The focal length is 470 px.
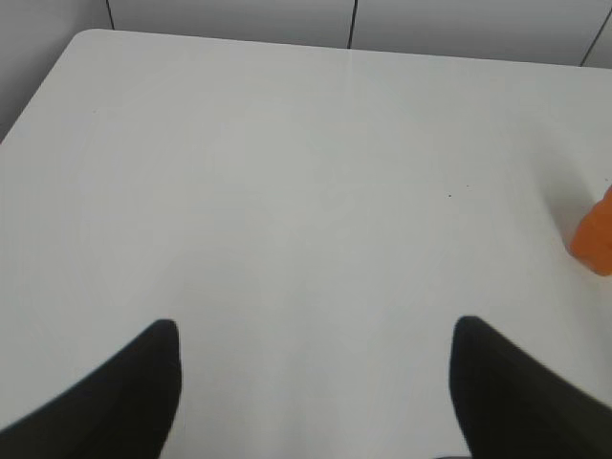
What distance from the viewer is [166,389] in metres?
0.102

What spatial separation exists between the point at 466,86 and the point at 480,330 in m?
0.499

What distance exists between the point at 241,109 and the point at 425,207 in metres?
0.207

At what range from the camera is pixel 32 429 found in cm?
7.0

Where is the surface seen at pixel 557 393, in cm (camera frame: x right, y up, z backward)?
(4.2, -3.0, -8.1)

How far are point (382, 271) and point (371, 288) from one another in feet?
0.061

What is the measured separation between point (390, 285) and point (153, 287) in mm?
168

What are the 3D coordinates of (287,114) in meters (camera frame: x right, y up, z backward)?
(-0.022, 0.103, -0.475)

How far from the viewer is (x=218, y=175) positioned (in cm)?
40.5

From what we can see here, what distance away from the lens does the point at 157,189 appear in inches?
15.22

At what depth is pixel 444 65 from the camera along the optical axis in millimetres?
574

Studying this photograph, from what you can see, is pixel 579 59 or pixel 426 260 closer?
pixel 426 260

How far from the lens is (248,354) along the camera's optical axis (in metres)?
0.298

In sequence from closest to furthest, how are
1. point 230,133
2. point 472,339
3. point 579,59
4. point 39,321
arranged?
point 472,339 < point 39,321 < point 230,133 < point 579,59

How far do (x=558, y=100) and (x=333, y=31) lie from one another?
286mm

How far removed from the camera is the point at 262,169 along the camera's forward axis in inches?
16.35

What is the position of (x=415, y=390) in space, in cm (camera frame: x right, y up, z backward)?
(6.6, -10.8, -29.3)

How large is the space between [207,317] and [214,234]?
0.236 ft

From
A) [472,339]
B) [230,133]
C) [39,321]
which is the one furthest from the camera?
[230,133]

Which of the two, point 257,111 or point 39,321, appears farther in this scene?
point 257,111

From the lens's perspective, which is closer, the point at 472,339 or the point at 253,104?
the point at 472,339

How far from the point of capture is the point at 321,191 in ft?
1.326

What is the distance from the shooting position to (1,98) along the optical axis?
46.7cm
